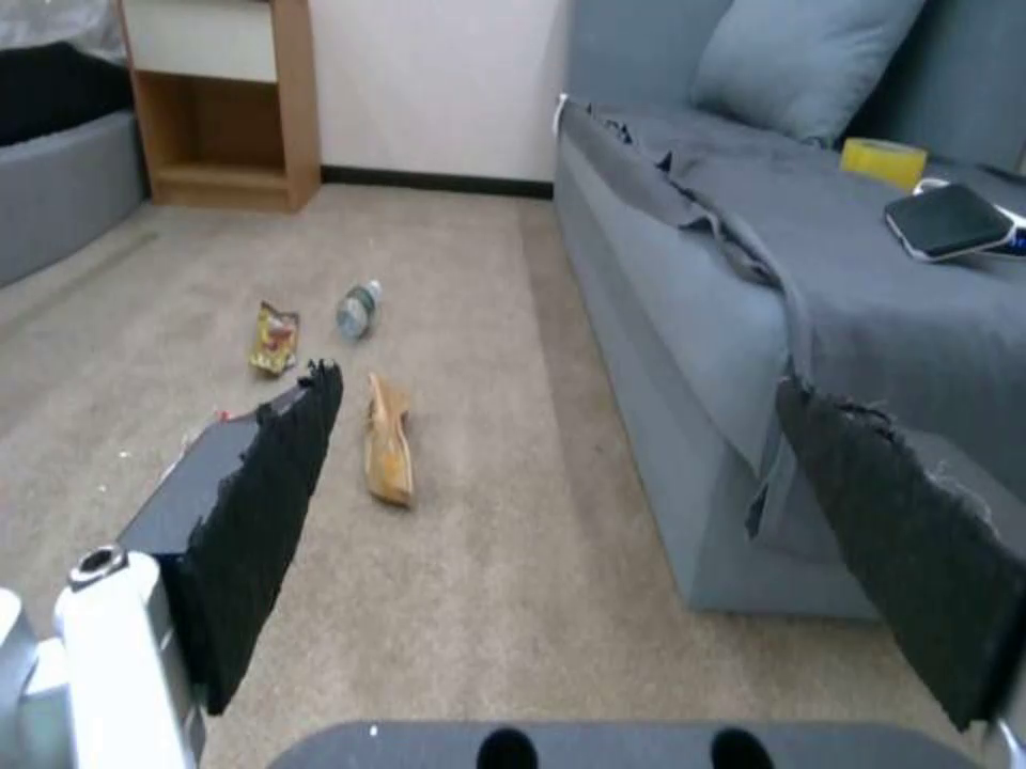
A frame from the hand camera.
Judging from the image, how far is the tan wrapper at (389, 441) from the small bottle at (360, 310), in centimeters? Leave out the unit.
36.1

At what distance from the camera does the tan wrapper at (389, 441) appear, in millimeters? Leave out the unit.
697

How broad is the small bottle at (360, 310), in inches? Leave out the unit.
3.0

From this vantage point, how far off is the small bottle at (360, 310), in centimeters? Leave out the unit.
99.3

